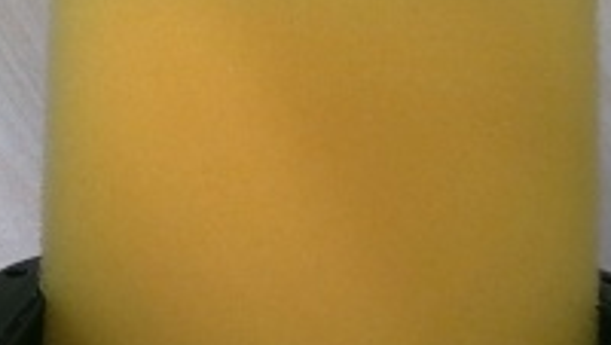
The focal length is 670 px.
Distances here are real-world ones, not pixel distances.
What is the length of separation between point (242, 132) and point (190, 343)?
25mm

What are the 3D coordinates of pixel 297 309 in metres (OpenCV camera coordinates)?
(-0.001, 0.016, 0.075)

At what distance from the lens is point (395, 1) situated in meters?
0.078

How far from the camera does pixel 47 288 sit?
0.078m

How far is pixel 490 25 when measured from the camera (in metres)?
0.080

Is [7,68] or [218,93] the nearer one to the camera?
[218,93]

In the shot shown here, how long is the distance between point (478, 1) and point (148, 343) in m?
0.054

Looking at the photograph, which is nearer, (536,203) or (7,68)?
(536,203)

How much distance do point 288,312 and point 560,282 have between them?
1.26 inches

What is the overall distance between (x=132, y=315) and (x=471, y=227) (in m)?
0.040

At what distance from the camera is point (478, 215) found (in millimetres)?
77

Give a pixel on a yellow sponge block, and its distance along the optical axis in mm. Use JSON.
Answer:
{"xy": [322, 276], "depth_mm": 75}

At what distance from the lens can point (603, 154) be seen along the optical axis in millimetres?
152

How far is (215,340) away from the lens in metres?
0.074

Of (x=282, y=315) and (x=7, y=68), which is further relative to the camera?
(x=7, y=68)

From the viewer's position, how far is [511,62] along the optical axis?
0.080m

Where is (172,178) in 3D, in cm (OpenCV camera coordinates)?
(-1.5, 0.1, 7.5)

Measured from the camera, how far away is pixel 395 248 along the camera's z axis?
76mm
